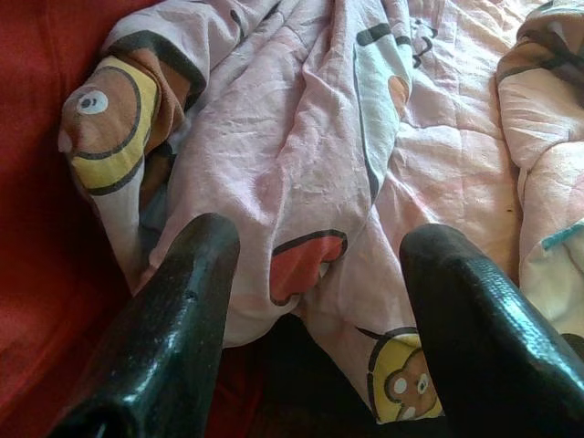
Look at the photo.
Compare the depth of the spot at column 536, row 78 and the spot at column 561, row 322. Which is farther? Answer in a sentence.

In terms of distance to the camera, between the spot at column 536, row 78 and the spot at column 561, row 322 the larger belongs to the spot at column 536, row 78.

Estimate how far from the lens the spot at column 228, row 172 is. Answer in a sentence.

The photo places the spot at column 228, row 172 at a depth of 18.6 cm.

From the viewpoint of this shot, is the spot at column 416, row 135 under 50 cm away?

Yes

